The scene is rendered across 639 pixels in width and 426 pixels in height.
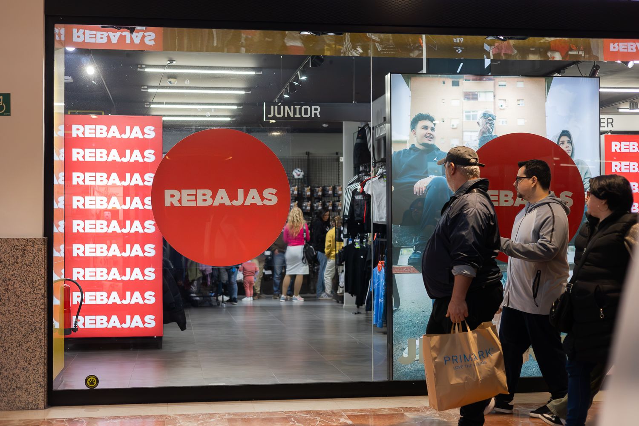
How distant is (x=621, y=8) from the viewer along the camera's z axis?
15.4ft

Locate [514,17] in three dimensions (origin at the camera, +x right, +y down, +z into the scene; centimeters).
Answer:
(144, -144, 459)

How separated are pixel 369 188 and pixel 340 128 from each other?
0.50m

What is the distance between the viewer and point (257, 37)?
4.50m

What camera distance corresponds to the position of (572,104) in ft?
15.8

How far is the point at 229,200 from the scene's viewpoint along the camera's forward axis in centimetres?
447

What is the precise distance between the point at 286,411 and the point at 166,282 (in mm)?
1257

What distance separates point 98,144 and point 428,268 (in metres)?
2.50

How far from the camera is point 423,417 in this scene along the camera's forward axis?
407 cm

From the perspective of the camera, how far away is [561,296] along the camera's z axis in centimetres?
328

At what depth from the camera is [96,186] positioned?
4.40m

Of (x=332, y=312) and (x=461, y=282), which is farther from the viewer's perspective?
(x=332, y=312)

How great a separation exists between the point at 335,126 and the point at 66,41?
197cm

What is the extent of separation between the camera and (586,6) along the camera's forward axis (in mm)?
4664

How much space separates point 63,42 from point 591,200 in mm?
3545

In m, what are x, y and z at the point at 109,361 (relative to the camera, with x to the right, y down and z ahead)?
(-1.49, 1.06, 4.41)

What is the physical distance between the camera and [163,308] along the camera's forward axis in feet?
14.8

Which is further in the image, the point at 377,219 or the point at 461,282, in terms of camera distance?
the point at 377,219

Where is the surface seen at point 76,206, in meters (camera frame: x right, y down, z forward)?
(-1.70, -0.05, 4.36)

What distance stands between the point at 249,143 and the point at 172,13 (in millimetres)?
1037
